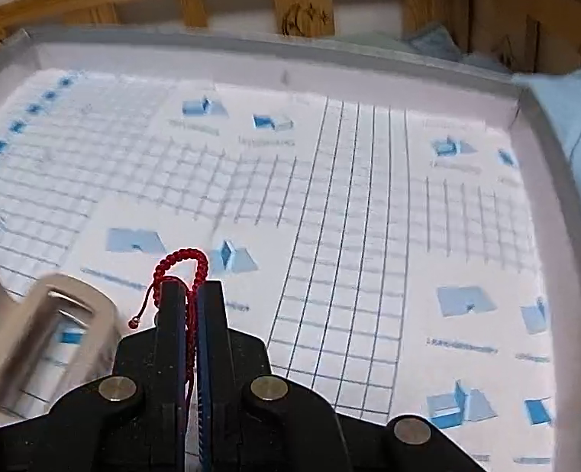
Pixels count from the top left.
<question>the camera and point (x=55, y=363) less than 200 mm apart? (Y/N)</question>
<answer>Y</answer>
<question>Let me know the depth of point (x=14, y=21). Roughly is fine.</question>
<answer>829 mm</answer>
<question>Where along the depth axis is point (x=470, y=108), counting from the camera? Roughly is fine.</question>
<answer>264 mm</answer>
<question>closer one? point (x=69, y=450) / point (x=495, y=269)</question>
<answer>point (x=69, y=450)</answer>
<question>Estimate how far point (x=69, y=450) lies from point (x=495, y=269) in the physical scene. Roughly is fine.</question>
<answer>189 mm</answer>
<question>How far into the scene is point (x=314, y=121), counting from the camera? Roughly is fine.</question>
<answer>261 mm</answer>
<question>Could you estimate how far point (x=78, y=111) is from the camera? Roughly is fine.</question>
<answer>260 mm</answer>
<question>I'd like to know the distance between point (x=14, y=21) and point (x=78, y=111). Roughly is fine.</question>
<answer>839 mm</answer>
